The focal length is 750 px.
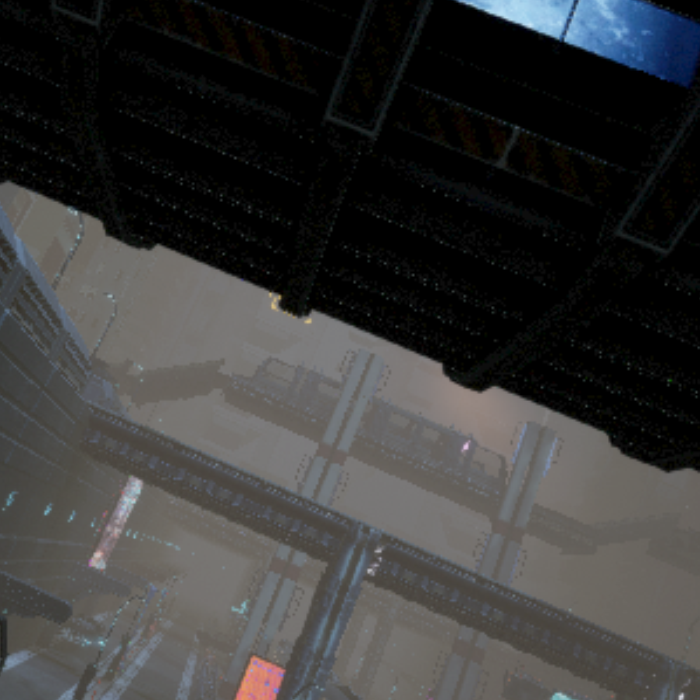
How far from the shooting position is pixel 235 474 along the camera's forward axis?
31619 millimetres

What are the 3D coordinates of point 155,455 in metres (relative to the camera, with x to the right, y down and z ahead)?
(-8.60, 4.60, 31.69)

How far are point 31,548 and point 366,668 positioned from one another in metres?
56.0

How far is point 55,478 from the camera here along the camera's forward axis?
29.8 meters

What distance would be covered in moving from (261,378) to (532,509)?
22.7 meters

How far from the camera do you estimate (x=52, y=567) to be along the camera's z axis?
3630 centimetres

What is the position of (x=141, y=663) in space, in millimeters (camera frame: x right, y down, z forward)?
(-14413, 21409, 49377)

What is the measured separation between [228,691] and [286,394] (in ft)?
71.0

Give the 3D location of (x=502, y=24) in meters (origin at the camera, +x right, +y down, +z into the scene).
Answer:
(0.59, -1.33, 3.20)

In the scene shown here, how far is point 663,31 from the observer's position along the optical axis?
3266 mm

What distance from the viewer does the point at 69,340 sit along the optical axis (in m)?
26.0

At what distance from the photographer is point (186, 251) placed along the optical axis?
5160 mm

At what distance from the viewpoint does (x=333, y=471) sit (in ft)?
184

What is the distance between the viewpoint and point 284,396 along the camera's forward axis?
58.2 metres

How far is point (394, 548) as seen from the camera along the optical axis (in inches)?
1256
